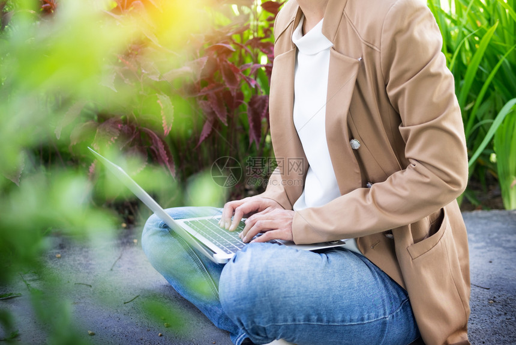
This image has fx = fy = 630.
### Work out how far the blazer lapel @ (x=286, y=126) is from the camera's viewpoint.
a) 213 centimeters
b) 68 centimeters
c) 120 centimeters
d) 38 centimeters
c

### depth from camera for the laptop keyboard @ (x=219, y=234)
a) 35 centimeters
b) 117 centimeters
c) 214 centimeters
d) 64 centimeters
b

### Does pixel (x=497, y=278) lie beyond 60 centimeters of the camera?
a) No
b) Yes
b

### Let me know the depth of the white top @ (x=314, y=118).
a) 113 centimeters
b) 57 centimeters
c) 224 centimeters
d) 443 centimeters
a

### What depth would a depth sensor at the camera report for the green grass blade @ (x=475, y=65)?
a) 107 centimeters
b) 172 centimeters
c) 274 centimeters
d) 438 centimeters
b

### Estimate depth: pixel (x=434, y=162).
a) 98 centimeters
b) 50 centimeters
a

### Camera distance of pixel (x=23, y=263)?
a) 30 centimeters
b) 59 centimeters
b

